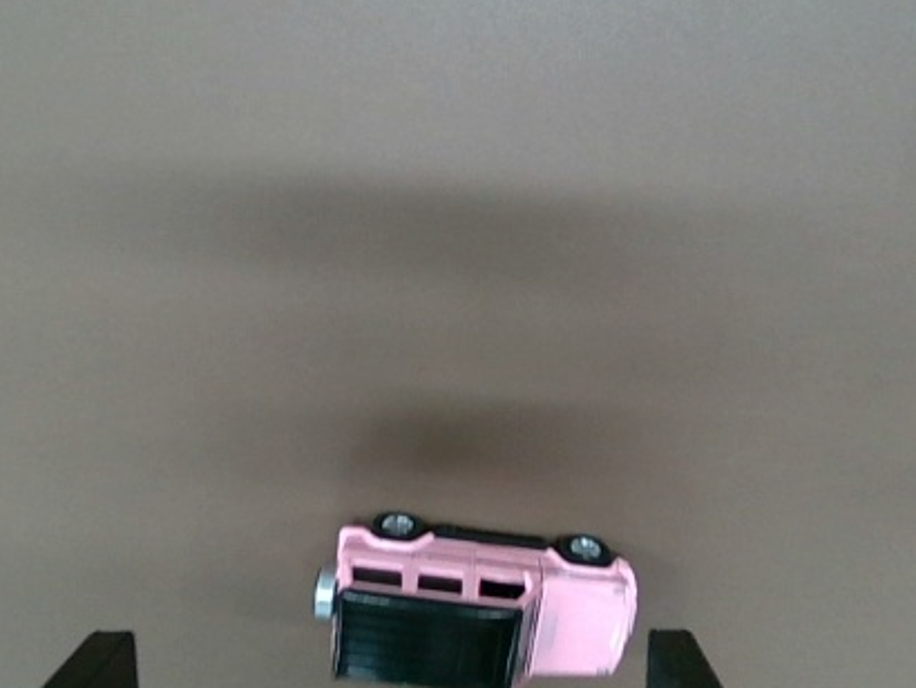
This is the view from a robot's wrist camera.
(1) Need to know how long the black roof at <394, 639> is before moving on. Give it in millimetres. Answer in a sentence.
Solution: The length of the black roof at <394, 639> is about 70 millimetres.
